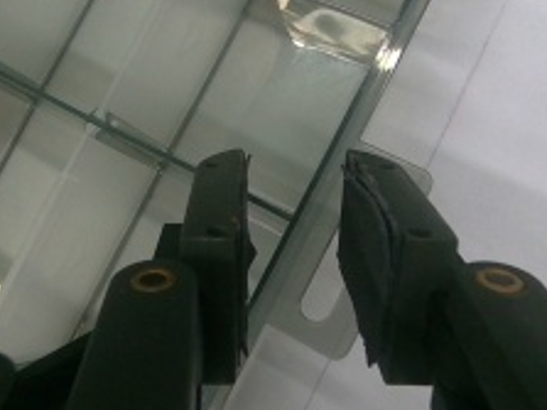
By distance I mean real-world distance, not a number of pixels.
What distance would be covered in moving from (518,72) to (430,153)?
0.03 m

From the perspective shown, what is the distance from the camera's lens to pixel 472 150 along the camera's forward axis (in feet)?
0.46

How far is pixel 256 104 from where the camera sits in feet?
0.49

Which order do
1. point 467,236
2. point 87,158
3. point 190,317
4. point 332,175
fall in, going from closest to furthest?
1. point 190,317
2. point 332,175
3. point 87,158
4. point 467,236

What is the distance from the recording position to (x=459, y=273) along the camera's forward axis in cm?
7.2

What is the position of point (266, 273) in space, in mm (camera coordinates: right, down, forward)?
(-2, 13, 104)

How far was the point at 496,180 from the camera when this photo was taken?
0.454ft

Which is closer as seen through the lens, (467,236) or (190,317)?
(190,317)

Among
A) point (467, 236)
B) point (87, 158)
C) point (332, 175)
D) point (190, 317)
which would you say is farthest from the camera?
point (467, 236)

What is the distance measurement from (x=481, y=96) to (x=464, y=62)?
11 millimetres

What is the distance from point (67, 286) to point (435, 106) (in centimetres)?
10.7

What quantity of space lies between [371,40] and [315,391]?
96 mm

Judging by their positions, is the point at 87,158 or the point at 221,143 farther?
the point at 221,143

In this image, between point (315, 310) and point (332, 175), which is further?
point (315, 310)

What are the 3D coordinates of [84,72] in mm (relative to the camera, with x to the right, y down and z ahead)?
(-58, -41, 160)

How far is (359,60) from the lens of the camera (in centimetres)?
14.8

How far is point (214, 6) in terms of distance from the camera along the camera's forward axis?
13.7 cm

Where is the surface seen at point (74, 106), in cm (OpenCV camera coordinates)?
(-6.1, -3.0, 15.9)

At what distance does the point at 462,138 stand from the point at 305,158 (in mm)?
41

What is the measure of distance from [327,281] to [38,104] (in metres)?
0.10

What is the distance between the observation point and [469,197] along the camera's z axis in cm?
13.9

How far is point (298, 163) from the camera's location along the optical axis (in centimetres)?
14.7

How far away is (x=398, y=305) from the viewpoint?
7.7cm
